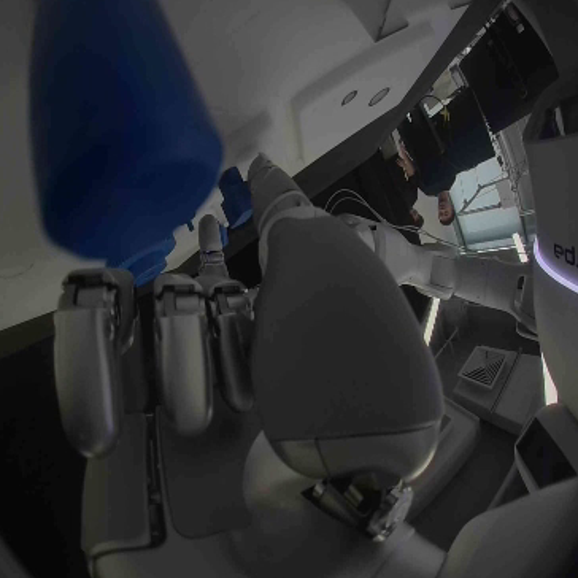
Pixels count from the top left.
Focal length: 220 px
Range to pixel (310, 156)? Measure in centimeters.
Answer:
about 21.1 centimetres
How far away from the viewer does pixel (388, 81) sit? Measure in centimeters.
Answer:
about 12.8 centimetres
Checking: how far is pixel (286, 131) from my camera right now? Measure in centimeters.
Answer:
about 12.9 centimetres
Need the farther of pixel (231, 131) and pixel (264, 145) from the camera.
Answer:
pixel (264, 145)
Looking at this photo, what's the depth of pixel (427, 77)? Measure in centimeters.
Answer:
about 19.2 centimetres
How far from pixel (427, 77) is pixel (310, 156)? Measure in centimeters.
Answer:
about 19.8 centimetres
